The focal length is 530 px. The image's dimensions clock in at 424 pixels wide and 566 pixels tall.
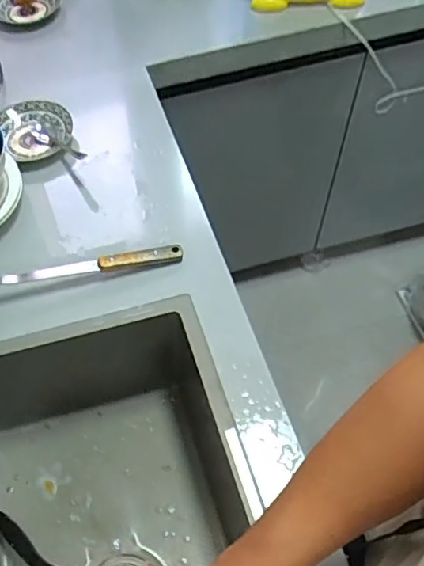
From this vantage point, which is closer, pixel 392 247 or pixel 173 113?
pixel 173 113

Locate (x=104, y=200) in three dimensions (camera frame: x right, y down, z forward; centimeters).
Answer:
(-19.1, -13.2, 95.0)

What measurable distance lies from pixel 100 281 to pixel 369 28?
2.887 feet

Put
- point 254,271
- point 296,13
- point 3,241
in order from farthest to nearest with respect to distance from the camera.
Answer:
point 254,271
point 296,13
point 3,241

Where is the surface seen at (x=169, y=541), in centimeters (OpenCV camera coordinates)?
(-6.6, 40.0, 75.7)

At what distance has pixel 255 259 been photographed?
77.24 inches

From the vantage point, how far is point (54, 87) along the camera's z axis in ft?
4.19

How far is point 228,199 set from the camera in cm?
171.2

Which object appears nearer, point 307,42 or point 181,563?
point 181,563

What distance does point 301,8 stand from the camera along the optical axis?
1.22m

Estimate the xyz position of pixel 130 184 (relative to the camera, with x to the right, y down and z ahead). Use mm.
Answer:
(-143, -156, 945)

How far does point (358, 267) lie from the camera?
1885 millimetres

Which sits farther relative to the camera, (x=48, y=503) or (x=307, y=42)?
(x=307, y=42)

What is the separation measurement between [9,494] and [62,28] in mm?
1003

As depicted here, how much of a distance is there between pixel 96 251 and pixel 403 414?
0.67 metres

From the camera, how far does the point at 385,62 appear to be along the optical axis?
1381 millimetres

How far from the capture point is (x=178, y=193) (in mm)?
909

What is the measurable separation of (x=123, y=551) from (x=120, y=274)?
41.9cm

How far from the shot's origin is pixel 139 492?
2.621 ft

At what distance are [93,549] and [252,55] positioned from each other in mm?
992

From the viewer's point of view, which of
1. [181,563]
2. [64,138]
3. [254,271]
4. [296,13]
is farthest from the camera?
[254,271]

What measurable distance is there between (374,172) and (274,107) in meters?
0.53

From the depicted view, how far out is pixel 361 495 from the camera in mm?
384
